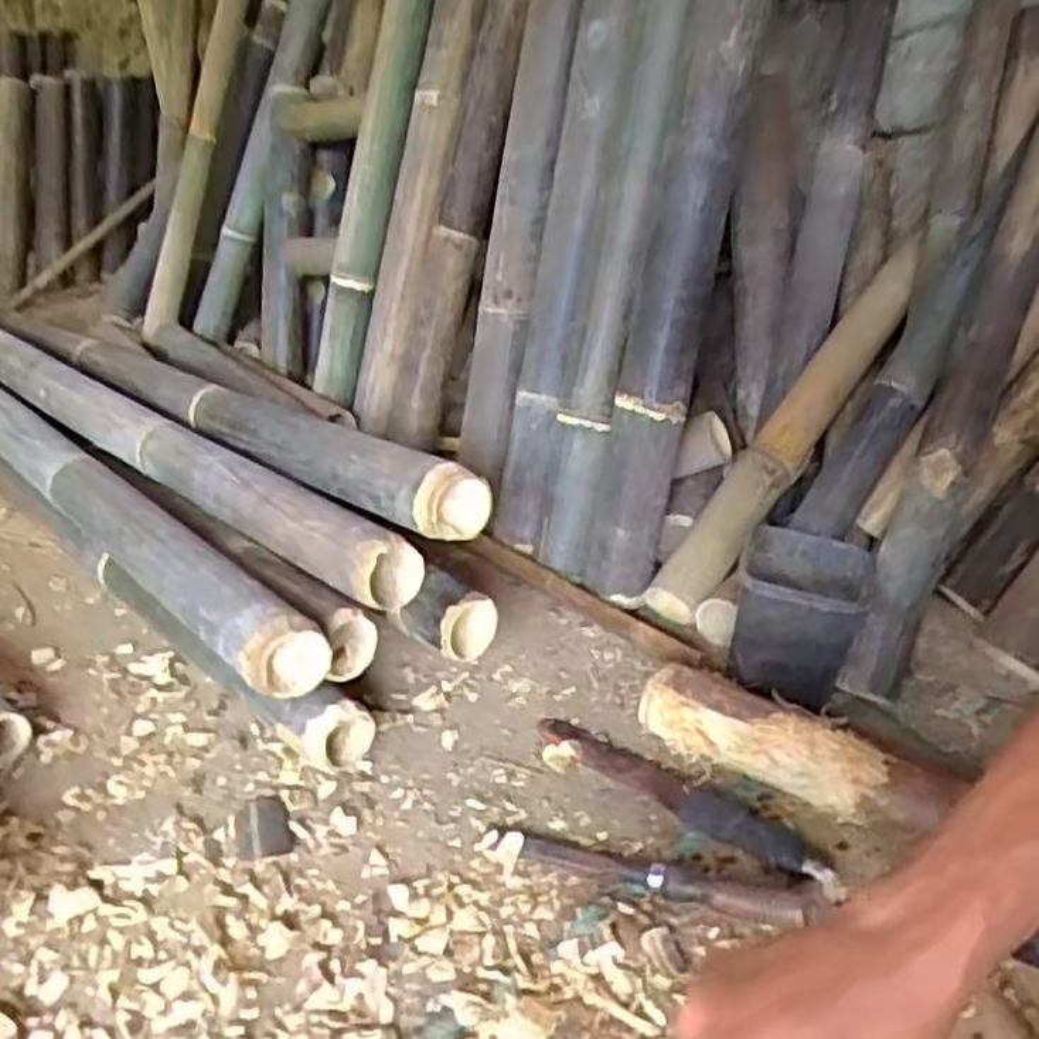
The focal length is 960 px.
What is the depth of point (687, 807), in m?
0.766
